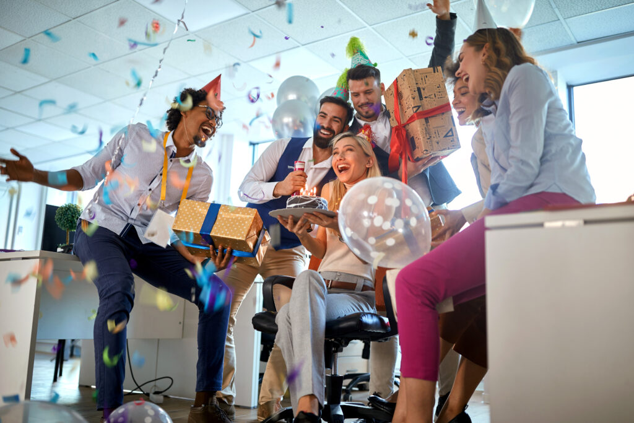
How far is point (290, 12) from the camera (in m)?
3.72
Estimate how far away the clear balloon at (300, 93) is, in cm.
316.6
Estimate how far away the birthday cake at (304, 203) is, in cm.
166.9
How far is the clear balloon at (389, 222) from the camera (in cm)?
128.7
